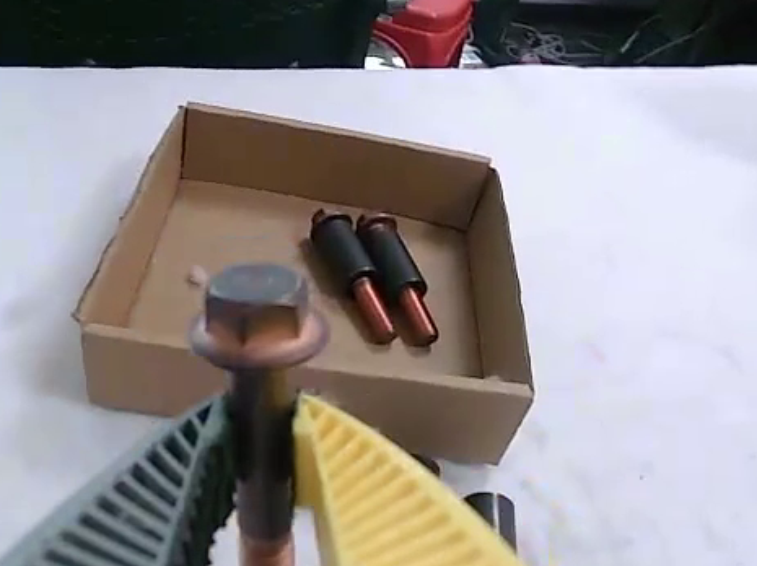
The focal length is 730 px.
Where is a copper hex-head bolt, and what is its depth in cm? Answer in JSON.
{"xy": [402, 282], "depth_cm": 33.5}
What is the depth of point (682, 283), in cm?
41.1
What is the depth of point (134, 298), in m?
0.32
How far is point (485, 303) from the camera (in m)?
0.34
